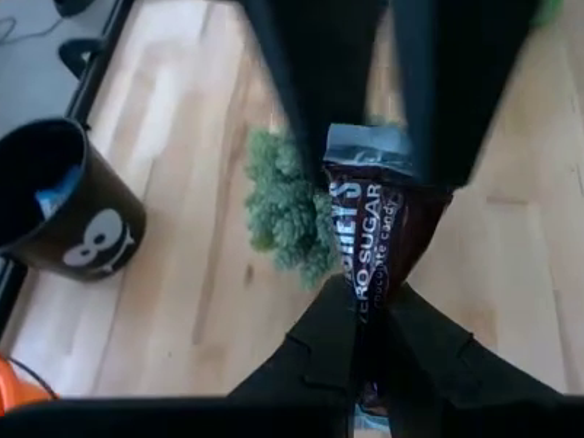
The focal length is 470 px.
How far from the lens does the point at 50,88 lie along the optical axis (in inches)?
89.08

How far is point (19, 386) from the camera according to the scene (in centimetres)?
31.6

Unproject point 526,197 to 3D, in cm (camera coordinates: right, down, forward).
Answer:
(20.0, -1.9, 38.9)

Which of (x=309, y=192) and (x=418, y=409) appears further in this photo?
(x=309, y=192)

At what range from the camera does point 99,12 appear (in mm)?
2452

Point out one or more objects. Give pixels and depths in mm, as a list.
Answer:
- dark brown wrapped candy bar (372,235): 91 mm

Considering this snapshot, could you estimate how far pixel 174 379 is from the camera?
0.42 meters

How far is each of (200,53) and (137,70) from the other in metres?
0.10

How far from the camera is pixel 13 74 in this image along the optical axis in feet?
7.95

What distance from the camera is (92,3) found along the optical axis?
8.271ft

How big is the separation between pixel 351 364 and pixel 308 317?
0.02 meters

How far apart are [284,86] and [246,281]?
348 mm

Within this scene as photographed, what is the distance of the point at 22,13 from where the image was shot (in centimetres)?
270.3

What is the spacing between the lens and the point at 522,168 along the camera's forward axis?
403 millimetres

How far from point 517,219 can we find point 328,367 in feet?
1.21

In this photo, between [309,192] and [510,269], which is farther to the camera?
[510,269]

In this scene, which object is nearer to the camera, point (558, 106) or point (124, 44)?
point (558, 106)

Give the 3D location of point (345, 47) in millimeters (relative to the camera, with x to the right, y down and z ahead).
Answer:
(14, -43, 117)
